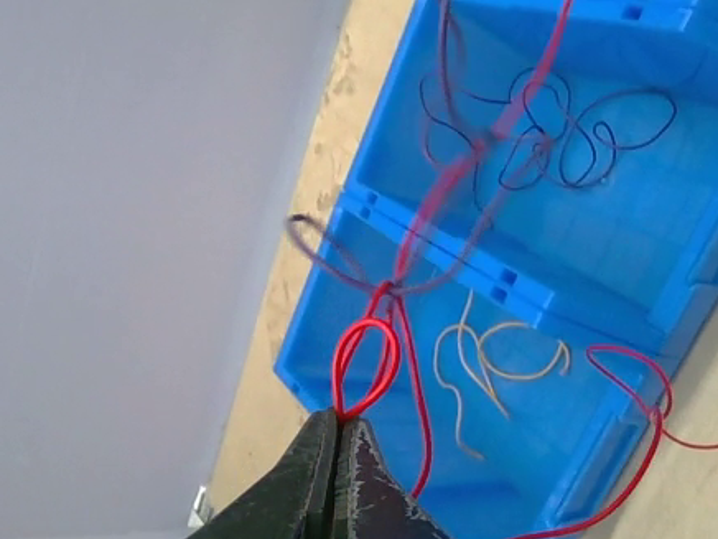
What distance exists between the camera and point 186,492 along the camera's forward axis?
80.7 centimetres

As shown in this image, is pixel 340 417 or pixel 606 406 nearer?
pixel 340 417

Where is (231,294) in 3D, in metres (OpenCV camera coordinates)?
(-0.152, 0.030, 0.770)

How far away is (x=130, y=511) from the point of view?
77.0 cm

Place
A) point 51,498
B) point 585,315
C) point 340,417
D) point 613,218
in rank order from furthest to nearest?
point 51,498 → point 613,218 → point 585,315 → point 340,417

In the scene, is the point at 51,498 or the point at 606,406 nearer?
the point at 606,406

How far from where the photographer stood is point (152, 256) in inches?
27.86

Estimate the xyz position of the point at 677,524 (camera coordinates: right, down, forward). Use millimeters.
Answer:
(184, 147, 354)

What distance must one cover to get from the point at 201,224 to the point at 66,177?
0.147 m

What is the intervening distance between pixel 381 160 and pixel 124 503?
55.7cm

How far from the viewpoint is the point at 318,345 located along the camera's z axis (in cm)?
50.1

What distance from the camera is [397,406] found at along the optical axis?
1.638 ft

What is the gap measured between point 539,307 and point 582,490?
116mm

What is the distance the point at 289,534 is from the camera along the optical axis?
3.00 inches

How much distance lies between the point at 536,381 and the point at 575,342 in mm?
125

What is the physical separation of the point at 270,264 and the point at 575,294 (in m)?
0.488

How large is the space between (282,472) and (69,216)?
2.046ft

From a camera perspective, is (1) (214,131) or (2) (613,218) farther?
(1) (214,131)

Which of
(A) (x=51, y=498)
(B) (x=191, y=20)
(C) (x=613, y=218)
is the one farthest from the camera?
(A) (x=51, y=498)

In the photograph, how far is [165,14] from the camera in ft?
2.149

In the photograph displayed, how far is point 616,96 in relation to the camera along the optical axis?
0.434 metres

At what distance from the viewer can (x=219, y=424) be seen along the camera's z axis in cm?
80.7

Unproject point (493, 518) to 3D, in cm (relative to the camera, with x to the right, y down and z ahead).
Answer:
(8.4, 15.6, 38.9)
